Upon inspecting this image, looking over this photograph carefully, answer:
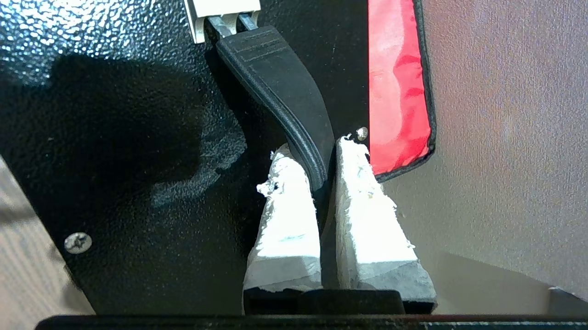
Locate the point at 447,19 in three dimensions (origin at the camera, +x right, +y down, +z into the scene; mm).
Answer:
(160, -154, 310)

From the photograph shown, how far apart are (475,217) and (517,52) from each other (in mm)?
191

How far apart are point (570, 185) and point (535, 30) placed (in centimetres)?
14.4

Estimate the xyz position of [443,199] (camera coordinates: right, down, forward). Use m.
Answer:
(0.195, 0.044, 0.390)

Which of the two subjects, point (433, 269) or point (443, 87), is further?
point (433, 269)

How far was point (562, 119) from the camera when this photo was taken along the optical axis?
0.853 feet

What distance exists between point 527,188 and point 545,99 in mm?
92

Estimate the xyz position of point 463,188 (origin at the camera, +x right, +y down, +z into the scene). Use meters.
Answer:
(0.205, 0.028, 0.361)

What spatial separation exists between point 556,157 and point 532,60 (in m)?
0.092

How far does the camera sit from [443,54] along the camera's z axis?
0.327 meters

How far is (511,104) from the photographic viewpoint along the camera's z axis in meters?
0.288

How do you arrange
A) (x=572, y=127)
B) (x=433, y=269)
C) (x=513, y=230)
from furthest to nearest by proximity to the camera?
(x=433, y=269)
(x=513, y=230)
(x=572, y=127)

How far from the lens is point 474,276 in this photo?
389mm

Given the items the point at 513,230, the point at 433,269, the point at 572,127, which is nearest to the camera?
the point at 572,127

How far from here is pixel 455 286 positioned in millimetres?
421

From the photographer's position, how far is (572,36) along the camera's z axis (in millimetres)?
238

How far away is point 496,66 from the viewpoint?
11.35 inches

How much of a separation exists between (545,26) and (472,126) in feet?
0.354

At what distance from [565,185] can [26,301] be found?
59.6 centimetres

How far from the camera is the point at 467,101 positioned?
1.059 ft

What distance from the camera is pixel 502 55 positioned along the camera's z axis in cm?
28.1

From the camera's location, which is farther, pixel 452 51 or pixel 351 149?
pixel 452 51

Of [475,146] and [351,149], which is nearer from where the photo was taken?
[351,149]
